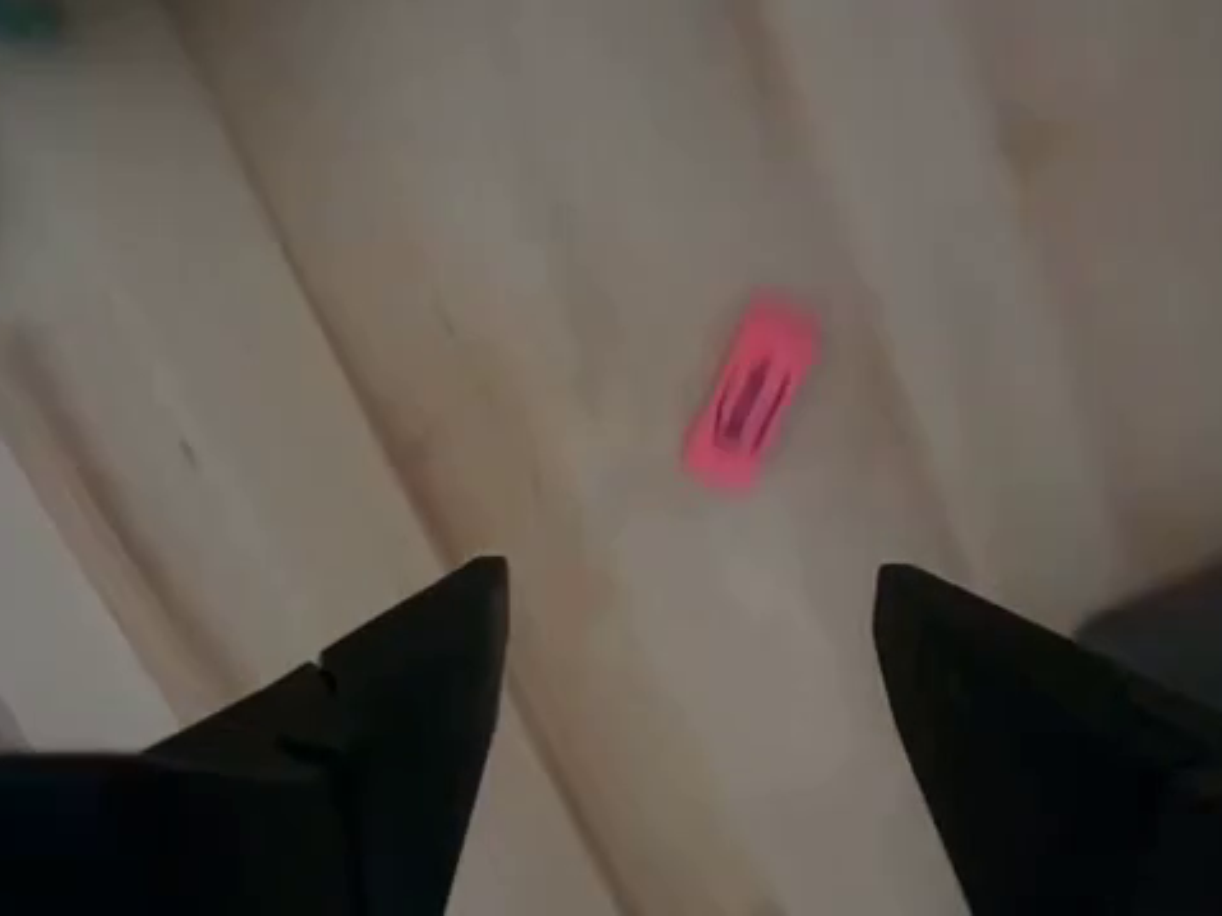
Can the hand, opened 1.1 centimetres, get around the eraser?
=> No.
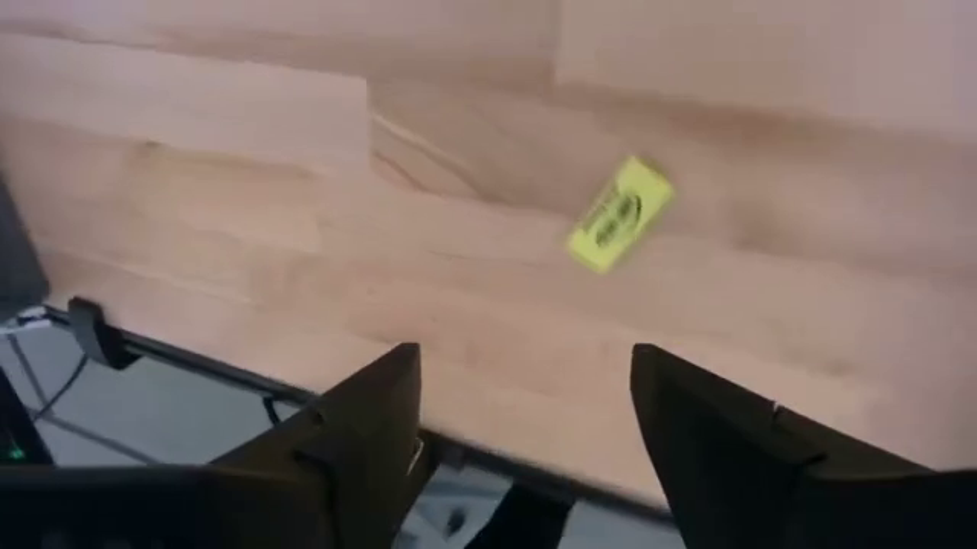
Can the hand, opened 5 centimetres, get around the yellow eraser?
=> Yes.
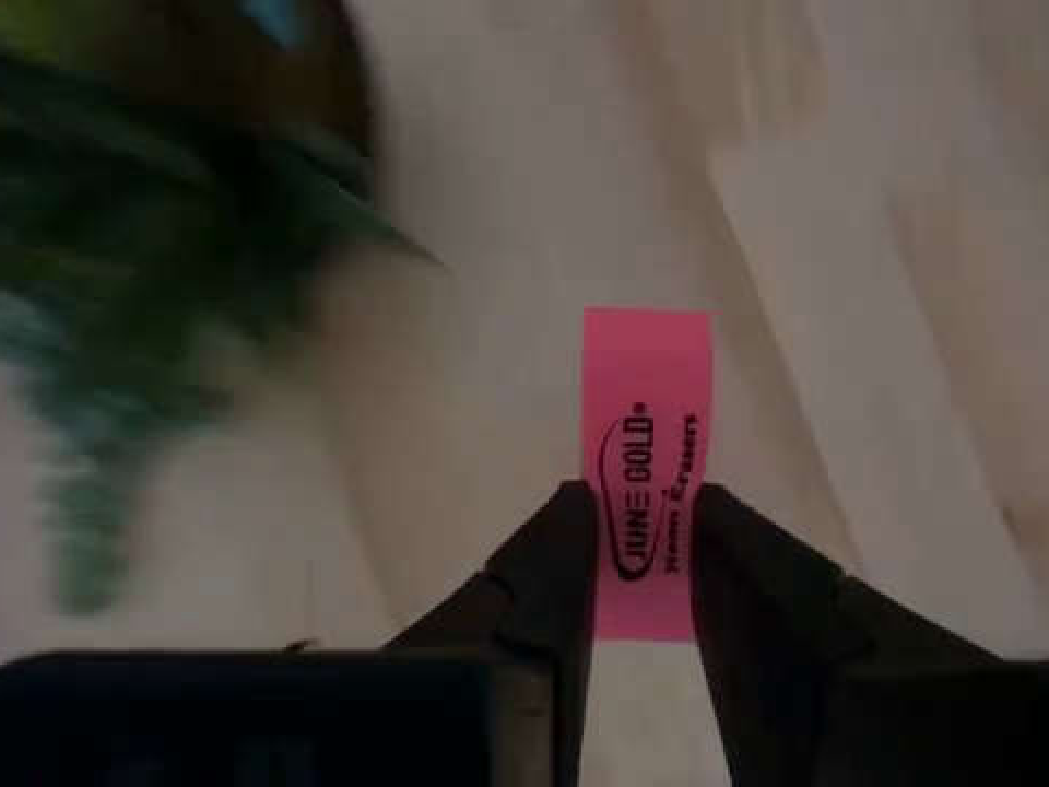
Can the hand, opened 4 centimetres, get around the pink eraser?
=> Yes.
